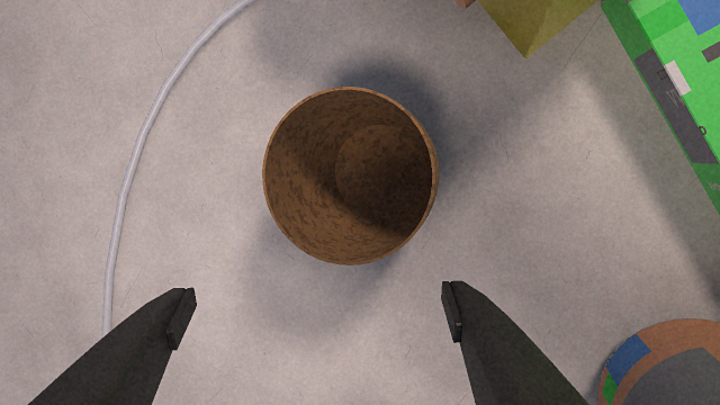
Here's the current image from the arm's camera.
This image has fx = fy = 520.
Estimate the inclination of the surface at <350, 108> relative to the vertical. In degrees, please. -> 8°
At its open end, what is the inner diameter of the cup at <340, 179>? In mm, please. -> 60 mm
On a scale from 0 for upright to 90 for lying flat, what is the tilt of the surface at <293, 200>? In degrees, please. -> 3°
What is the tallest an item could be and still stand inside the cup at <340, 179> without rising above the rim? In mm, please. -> 64 mm
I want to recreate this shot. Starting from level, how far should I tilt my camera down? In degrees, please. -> 76°
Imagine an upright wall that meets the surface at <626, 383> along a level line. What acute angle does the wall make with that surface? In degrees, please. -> 0°
